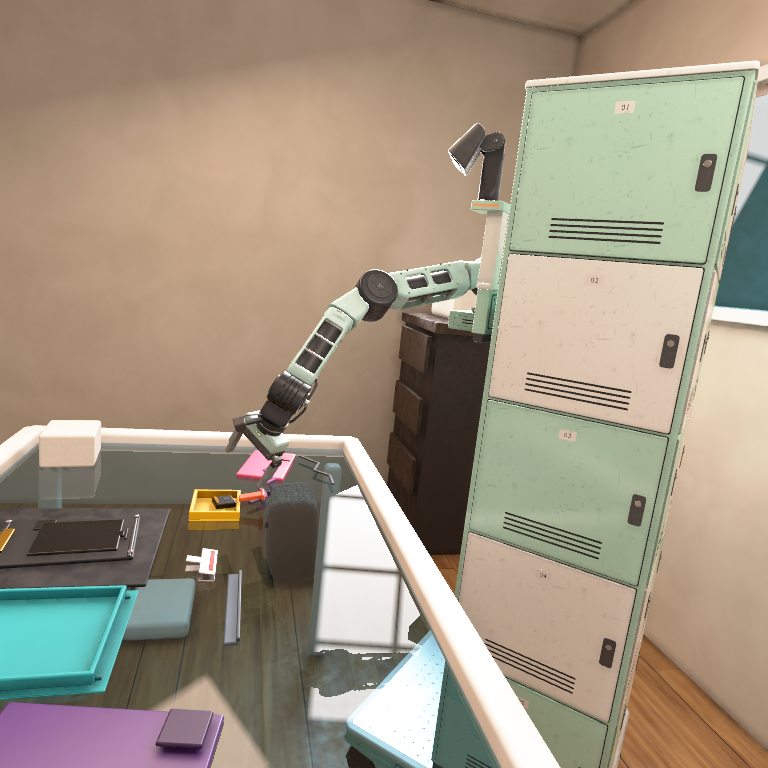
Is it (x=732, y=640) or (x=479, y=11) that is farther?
(x=479, y=11)

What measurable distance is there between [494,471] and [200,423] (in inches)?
84.43

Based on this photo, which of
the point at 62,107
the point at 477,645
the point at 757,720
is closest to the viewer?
the point at 477,645

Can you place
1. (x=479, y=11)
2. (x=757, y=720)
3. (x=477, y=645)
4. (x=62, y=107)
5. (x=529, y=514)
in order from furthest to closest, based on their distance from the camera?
(x=479, y=11)
(x=62, y=107)
(x=757, y=720)
(x=529, y=514)
(x=477, y=645)

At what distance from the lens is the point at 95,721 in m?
0.684

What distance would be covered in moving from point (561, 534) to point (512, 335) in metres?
0.412

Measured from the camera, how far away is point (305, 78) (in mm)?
2717

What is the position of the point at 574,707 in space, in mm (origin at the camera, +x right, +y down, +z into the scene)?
(392, 666, 1143)

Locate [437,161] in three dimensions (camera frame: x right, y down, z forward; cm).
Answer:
(28.4, -118.2, 294.8)

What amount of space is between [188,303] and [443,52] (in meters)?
1.826

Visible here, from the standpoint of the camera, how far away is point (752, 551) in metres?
1.827

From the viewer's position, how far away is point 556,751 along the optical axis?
1170 mm

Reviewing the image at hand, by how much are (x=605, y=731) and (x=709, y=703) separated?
114.1cm

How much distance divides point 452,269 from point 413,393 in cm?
133.7

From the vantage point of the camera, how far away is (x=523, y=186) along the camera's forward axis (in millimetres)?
1081

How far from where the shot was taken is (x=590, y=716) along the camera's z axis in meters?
1.128

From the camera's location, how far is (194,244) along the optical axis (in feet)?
9.048

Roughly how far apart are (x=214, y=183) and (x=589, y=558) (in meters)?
2.437

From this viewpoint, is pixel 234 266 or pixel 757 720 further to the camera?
pixel 234 266

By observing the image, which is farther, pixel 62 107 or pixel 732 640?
pixel 62 107

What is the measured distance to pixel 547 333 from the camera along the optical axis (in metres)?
1.087

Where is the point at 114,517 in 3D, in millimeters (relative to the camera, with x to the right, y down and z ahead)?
(-579, 287, 1192)

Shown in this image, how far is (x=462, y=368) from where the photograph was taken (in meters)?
2.585
